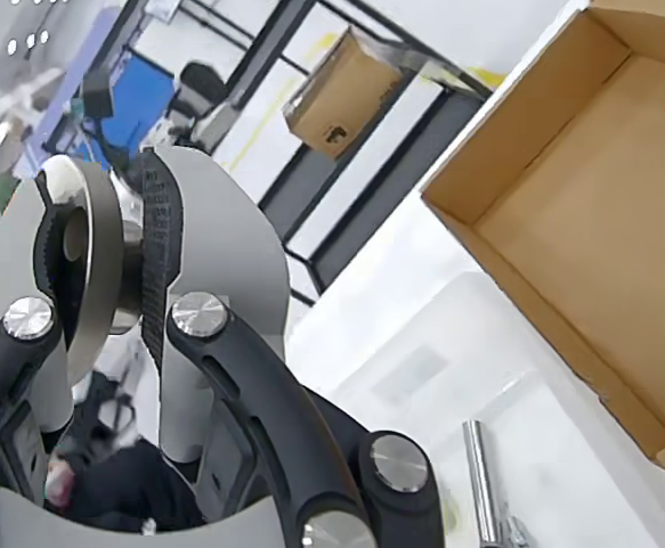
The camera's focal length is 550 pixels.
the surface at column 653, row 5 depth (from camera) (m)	0.458
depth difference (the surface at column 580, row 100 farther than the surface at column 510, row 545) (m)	0.121
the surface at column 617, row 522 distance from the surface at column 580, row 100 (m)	0.345
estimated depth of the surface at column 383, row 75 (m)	1.461
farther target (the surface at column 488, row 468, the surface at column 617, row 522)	surface at column 488, row 468
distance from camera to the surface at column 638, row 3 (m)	0.471
